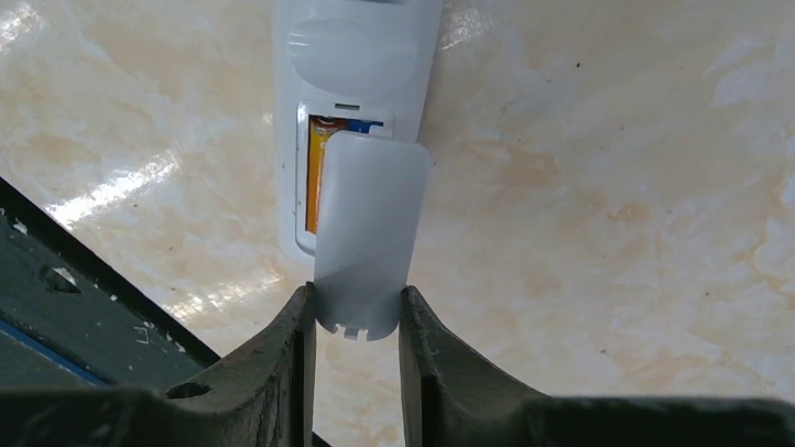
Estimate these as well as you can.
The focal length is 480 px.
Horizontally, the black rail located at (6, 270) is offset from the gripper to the left.
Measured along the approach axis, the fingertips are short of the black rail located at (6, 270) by 39 millimeters.
